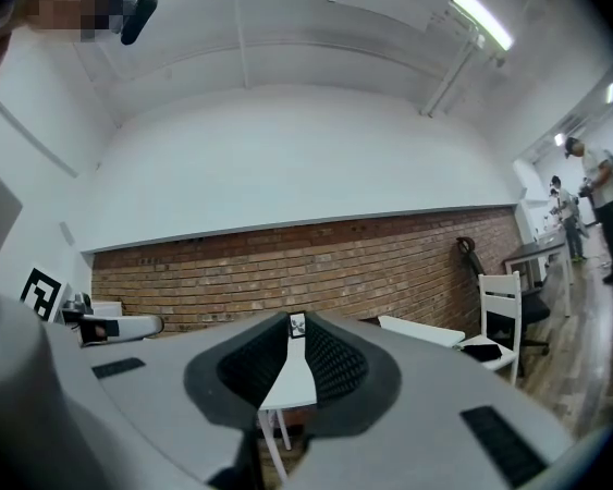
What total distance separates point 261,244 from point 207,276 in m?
0.416

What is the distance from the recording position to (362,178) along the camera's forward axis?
3.622ft

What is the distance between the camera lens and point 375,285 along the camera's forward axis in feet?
3.489

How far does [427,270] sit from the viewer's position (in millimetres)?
1136

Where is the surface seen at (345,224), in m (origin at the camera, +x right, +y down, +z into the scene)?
(0.280, -0.142, 1.152)

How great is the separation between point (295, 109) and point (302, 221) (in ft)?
3.697

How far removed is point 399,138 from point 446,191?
663 millimetres

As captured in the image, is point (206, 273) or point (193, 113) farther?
point (193, 113)

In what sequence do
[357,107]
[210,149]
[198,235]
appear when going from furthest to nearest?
1. [357,107]
2. [210,149]
3. [198,235]

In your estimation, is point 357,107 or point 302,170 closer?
point 302,170

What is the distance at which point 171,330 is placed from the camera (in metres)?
0.825

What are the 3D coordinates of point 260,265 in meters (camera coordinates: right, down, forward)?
(-0.289, 0.130, 1.016)

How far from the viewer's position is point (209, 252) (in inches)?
39.11

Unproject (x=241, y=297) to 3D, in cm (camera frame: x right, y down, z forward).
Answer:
(-39.9, 33.0, 94.9)

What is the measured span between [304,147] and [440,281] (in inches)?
59.32

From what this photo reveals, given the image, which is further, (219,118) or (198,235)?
(219,118)

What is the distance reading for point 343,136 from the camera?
1.197 metres

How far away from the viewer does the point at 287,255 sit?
1.053 meters

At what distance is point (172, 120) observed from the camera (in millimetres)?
1061

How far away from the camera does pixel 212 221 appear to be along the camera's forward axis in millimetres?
901

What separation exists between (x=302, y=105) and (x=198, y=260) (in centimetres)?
162.4

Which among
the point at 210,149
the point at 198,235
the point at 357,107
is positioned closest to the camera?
the point at 198,235

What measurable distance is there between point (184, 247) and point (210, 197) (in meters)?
0.404
